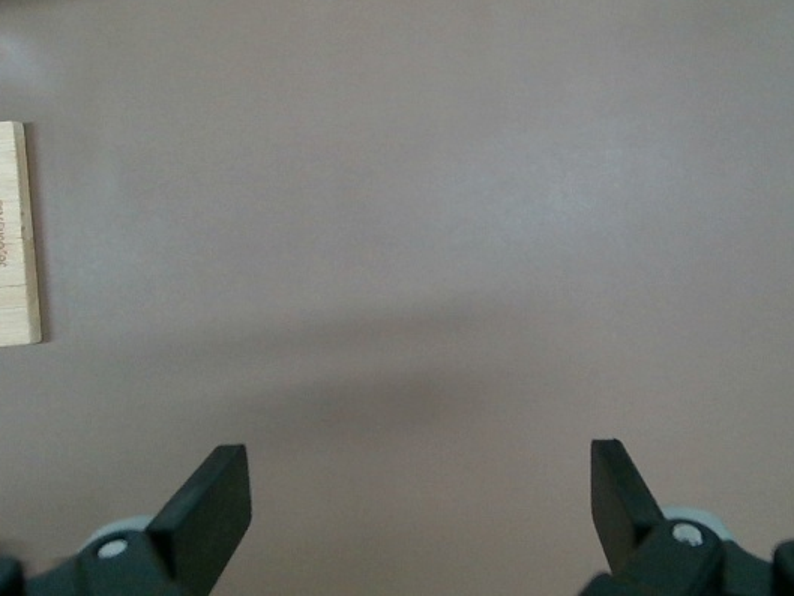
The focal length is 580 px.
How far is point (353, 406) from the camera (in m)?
0.614
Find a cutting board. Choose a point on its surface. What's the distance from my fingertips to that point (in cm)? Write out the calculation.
Where the fingertips would meet: pixel (423, 449), depth: about 16.4 cm
Cutting board: pixel (9, 236), depth: about 61.5 cm
Forward = object depth - fingertip depth = 61.5 - 16.4 = 45.1 cm
Right of the fingertips: about -47.3 cm
Down from the fingertips: about -6.2 cm
Distance = sqrt(forward^2 + right^2 + down^2) = sqrt(45.1^2 + (-47.3)^2 + (-6.2)^2) = 65.6 cm
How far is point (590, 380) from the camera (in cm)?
60.6
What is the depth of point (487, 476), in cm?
60.7
